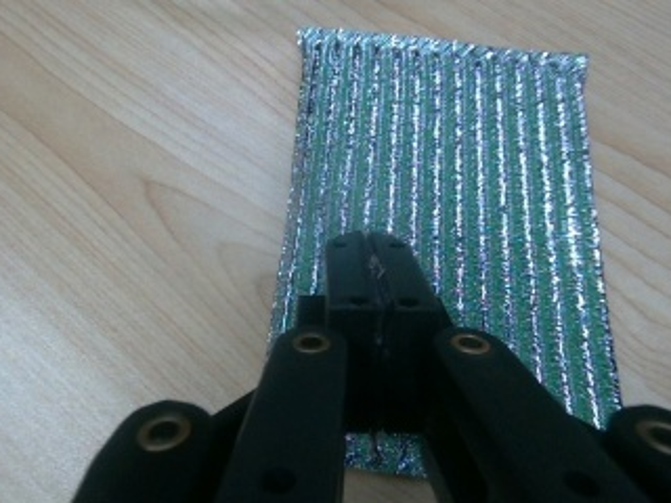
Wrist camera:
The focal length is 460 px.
### Distance of the spot at pixel 506,51 from the lens? Measure in millimetres. Roughly is fine.
Approx. 165 millimeters

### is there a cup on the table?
no, there isn't one

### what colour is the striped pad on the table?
green and silver

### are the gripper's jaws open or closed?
the gripper's jaws are closed together.

### How far off is the ribbed sheet at 462,147 from whoever took this picture? Measure in millimetres. Roughly is fine.
Approx. 151 millimeters

### How far is the spot at pixel 51,478 located from the ribbed sheet at 462,147? Measure in millimetres. Roughly is fine.
Approx. 147 millimeters

